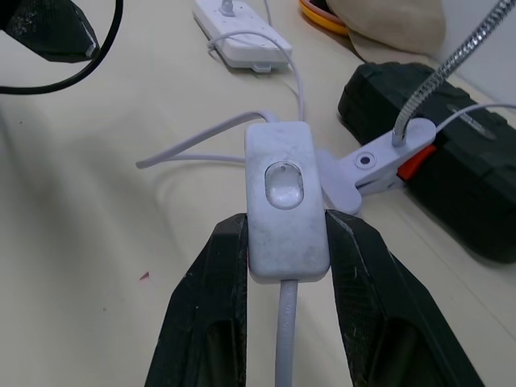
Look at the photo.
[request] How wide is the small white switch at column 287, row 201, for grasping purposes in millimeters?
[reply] 11 millimetres
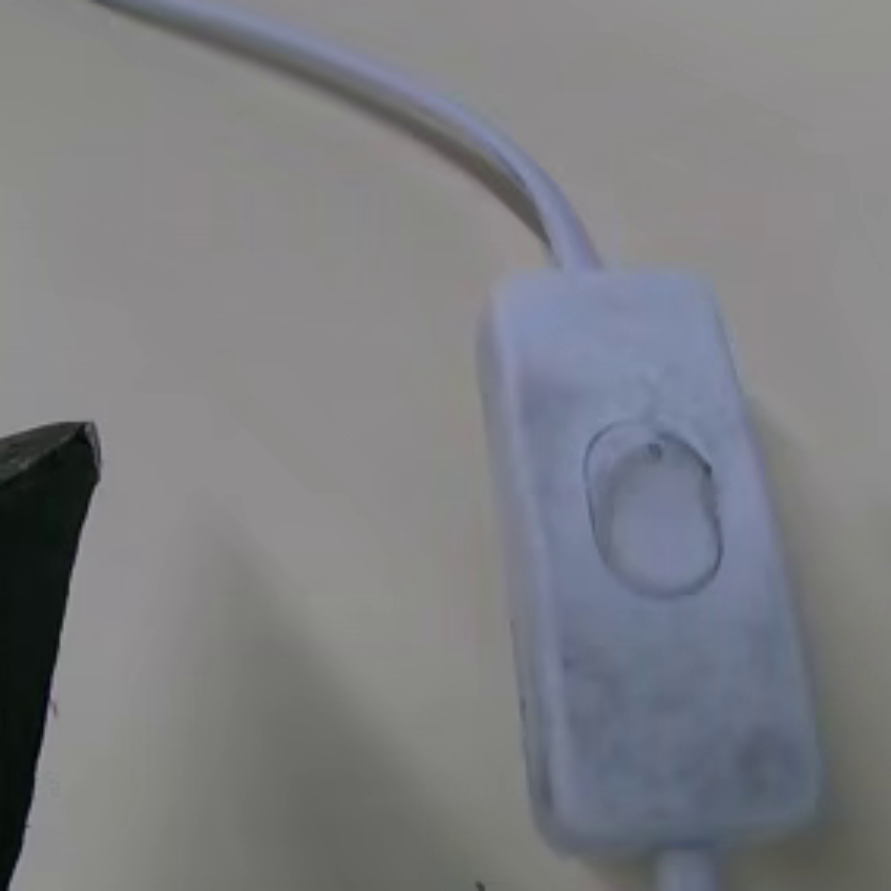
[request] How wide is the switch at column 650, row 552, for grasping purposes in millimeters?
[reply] 12 millimetres
